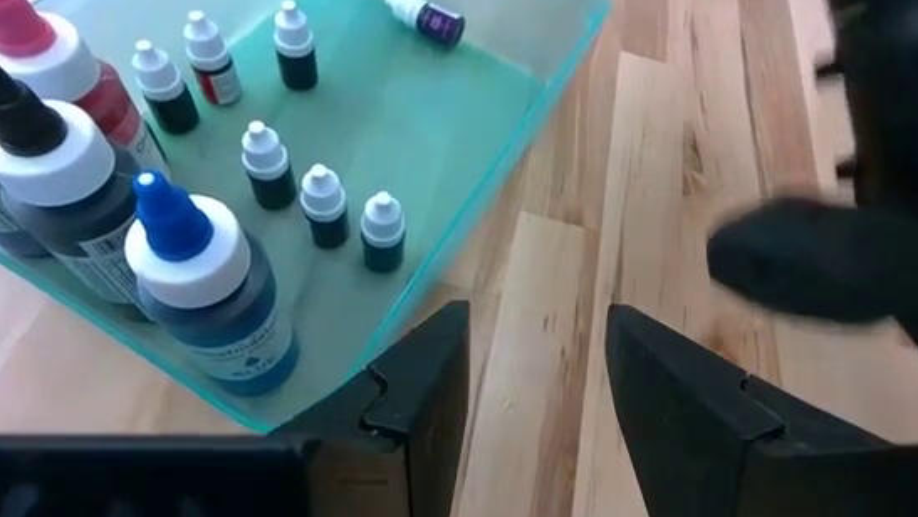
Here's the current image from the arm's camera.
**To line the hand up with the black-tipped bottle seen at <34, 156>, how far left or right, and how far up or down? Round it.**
13 cm left and 3 cm up

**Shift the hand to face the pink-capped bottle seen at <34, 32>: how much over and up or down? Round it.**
15 cm left and 6 cm up

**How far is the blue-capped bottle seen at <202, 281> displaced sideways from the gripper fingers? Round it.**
9 cm left

